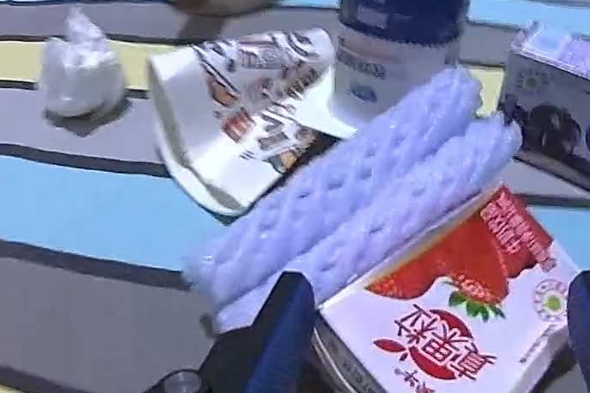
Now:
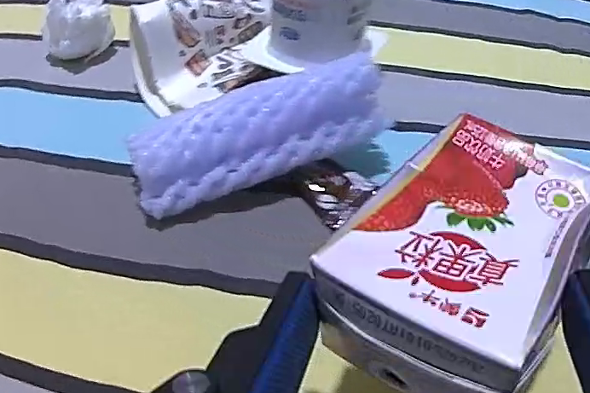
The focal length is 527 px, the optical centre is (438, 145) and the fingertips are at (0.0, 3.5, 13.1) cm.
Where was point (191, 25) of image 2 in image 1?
[227, 79]
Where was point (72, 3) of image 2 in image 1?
[73, 48]
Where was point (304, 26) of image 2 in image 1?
[383, 84]
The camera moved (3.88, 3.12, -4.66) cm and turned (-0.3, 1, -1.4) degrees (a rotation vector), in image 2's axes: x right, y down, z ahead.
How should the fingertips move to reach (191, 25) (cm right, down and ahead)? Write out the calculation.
Match in image 1: (227, 79)
Lens distortion: too large to triangulate
Depth ≈ 23.9 cm
Right of the camera ≈ -12.4 cm
Down from the camera ≈ -6.1 cm
Offset = (right, down, depth) - fingertips = (-12.4, -6.1, 23.9) - (0.0, 3.5, 13.1) = (-12.4, -9.6, 10.8) cm
Between the fingers? no
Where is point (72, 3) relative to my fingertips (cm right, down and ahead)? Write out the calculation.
Match in image 1: (73, 48)
Lens distortion: too large to triangulate
Depth ≈ 23.6 cm
Right of the camera ≈ -20.6 cm
Down from the camera ≈ -8.0 cm
Offset = (right, down, depth) - fingertips = (-20.6, -8.0, 23.6) - (0.0, 3.5, 13.1) = (-20.6, -11.5, 10.5) cm
Between the fingers? no
